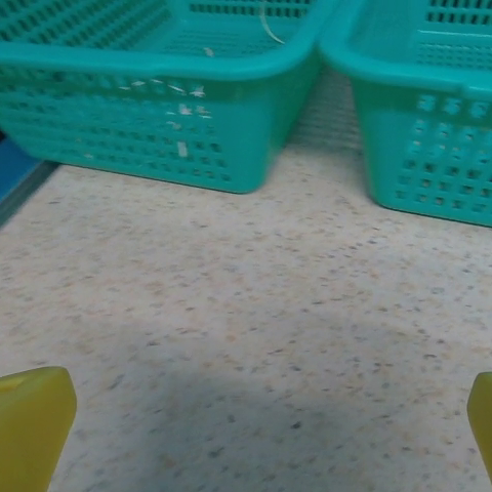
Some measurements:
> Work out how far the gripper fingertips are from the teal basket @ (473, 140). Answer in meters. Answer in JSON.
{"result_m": 0.151}
